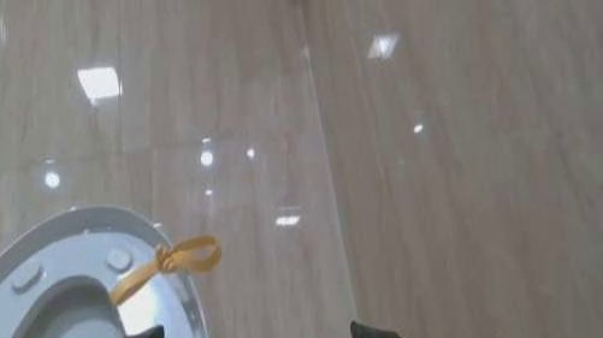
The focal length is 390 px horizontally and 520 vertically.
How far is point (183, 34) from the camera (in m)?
0.998
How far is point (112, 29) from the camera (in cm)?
99.3
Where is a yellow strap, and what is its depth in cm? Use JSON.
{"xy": [177, 259], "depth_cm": 51.9}
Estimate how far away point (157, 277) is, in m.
0.519
